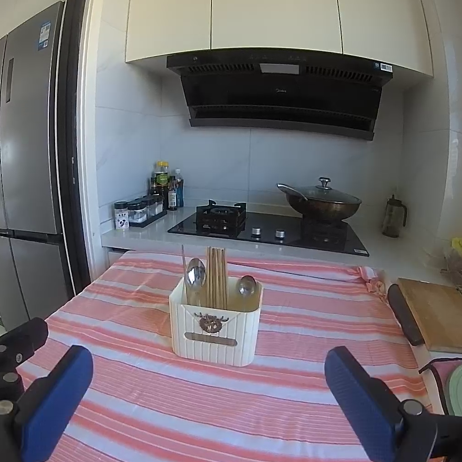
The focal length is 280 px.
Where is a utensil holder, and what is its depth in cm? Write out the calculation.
Location: (206, 334)
Edge pixels: (170, 313), (258, 324)
Span in the image = √((258 − 170)² + (324 − 313)²) = 89 px
True span ≈ 15.7 cm
Distance from the camera = focal length × true span / span in the image = 280 × 15.7 / 89 = 49.4 cm
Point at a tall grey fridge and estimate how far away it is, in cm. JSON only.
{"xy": [14, 75], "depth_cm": 85.6}
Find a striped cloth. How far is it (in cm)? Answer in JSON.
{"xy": [172, 448], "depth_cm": 34.5}
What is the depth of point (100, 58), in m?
0.82
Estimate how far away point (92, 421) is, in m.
0.38
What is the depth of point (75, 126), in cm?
84.7
